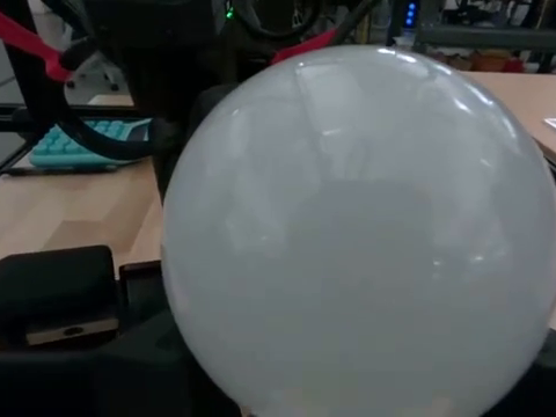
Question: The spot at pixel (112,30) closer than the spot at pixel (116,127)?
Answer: Yep

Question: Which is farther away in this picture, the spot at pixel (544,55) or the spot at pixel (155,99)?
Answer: spot at pixel (544,55)

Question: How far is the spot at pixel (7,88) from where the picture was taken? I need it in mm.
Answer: 3123

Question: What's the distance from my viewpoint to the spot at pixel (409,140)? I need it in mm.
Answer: 56

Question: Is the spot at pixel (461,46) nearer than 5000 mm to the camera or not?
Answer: Yep

